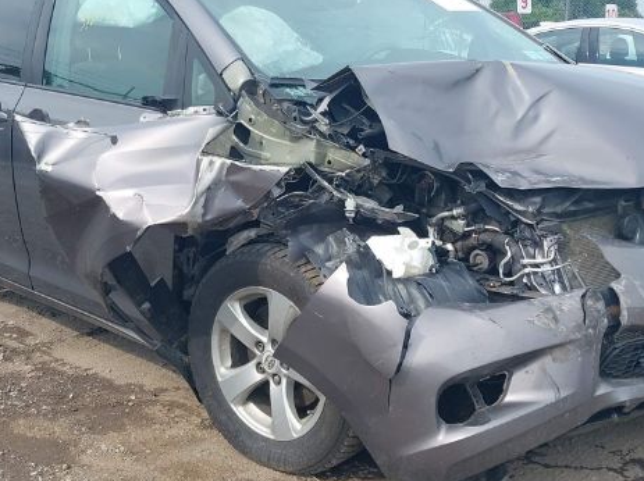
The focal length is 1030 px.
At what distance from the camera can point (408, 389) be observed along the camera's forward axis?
9.90 feet

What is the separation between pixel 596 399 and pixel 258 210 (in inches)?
47.1

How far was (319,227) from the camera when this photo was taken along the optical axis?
11.0ft

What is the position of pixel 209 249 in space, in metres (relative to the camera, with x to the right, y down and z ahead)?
(-0.41, 0.03, 3.76)

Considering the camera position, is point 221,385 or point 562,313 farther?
point 221,385

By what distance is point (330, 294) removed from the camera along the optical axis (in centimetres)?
313

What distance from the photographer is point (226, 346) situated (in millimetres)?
3702

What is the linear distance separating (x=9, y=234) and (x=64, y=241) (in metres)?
0.92

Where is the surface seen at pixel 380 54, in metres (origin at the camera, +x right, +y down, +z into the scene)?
(0.23, -0.75, 4.12)

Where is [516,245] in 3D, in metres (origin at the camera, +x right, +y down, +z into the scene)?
(0.61, 0.01, 3.26)

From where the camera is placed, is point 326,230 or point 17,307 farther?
point 17,307

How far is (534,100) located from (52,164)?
1.75 m

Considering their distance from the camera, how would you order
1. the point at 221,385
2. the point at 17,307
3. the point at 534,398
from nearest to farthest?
the point at 534,398, the point at 221,385, the point at 17,307

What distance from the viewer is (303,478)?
359cm

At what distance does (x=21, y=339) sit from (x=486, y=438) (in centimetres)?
295

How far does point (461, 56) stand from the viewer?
4.34 m

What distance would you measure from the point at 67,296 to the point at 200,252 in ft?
3.06

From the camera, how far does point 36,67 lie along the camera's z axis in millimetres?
4504

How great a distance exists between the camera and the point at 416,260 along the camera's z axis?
314 cm

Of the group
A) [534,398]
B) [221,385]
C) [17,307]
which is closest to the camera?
[534,398]

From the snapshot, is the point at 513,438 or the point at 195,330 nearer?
the point at 513,438

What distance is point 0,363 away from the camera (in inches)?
191

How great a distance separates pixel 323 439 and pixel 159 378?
4.64 ft
